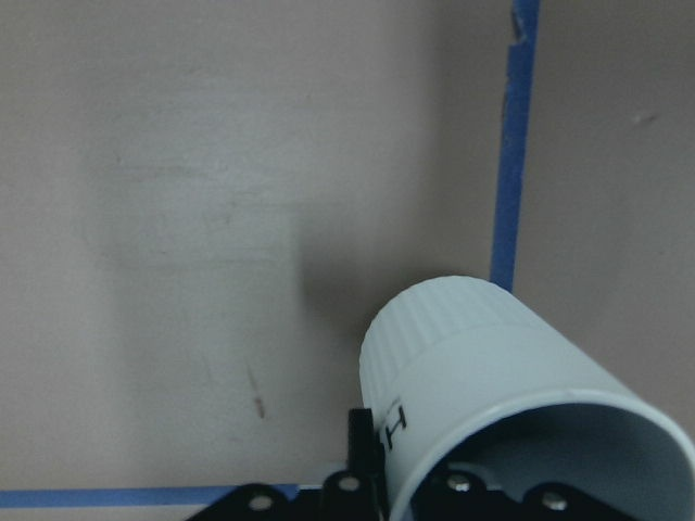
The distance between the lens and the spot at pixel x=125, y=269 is 20.1 centimeters.
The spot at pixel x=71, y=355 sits 21.1 centimeters from the camera.
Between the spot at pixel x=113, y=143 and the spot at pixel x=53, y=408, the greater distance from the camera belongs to the spot at pixel x=53, y=408.
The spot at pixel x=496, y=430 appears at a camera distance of 19.2 centimeters.
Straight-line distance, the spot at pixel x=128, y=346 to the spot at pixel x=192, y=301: 3.5 centimeters.
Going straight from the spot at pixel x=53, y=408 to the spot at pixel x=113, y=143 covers 11.8 centimeters.
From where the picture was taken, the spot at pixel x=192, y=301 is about 20.6 centimeters away.
